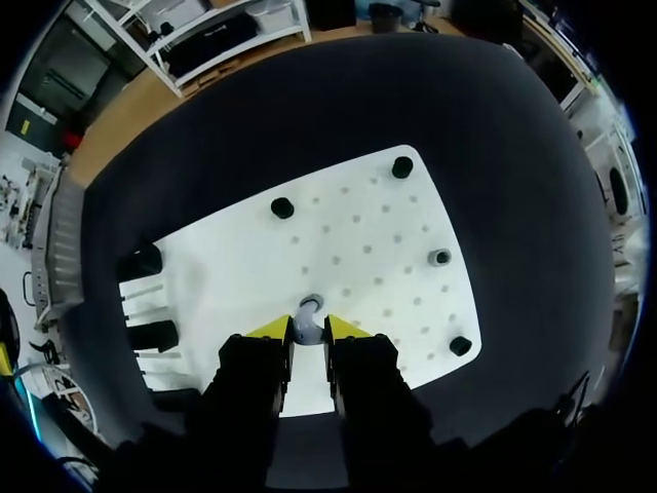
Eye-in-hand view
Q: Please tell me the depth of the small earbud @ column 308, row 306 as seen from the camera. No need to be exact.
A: 5 inches.
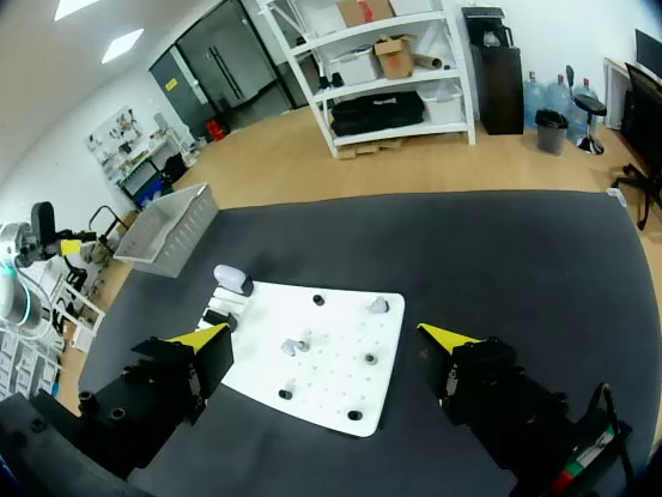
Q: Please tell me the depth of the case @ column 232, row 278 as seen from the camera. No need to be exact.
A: 13 inches.
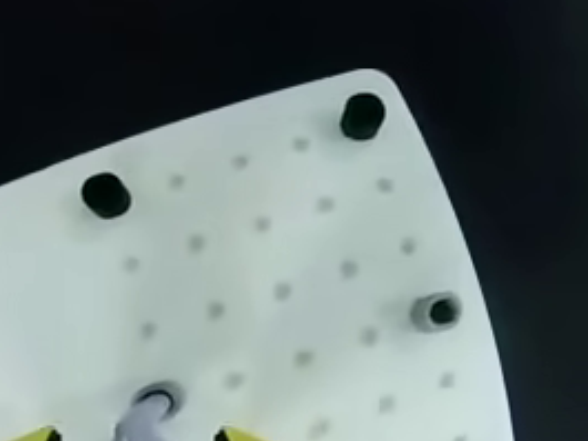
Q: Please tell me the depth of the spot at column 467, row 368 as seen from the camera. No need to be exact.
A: 5 inches.
